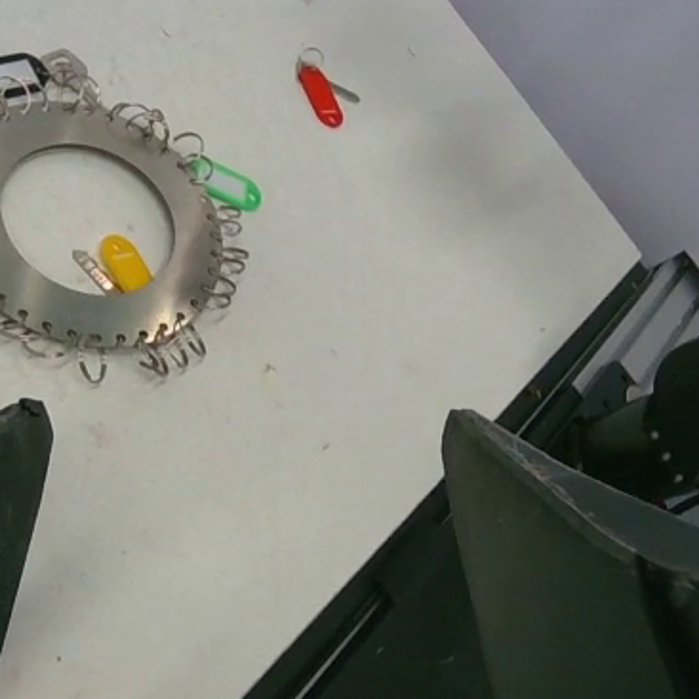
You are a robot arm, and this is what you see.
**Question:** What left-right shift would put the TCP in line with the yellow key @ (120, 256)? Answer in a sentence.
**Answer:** The side-to-side move that centers the gripper on the yellow key @ (120, 256) is 2.7 inches to the left.

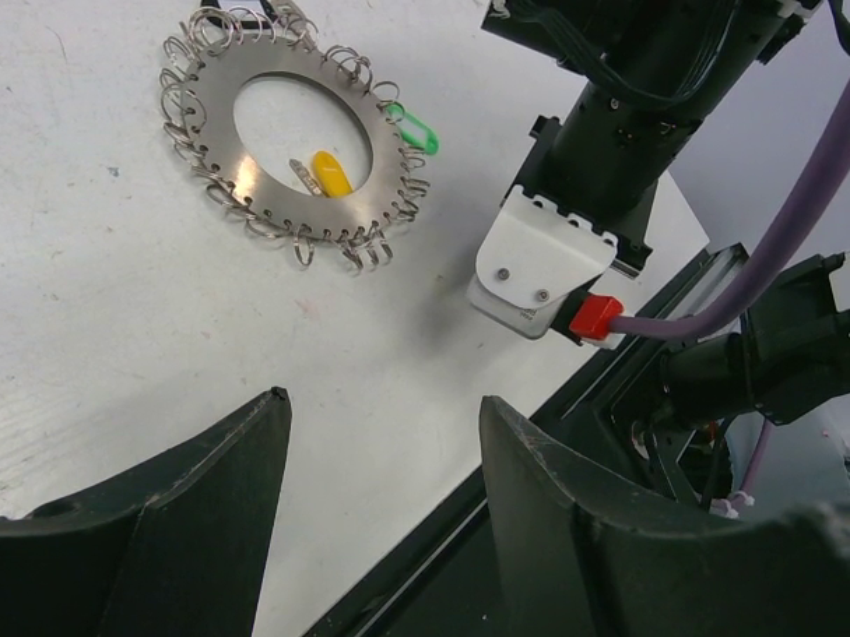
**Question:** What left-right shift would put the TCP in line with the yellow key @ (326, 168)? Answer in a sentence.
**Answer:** The side-to-side move that centers the gripper on the yellow key @ (326, 168) is 1.6 inches to the left.

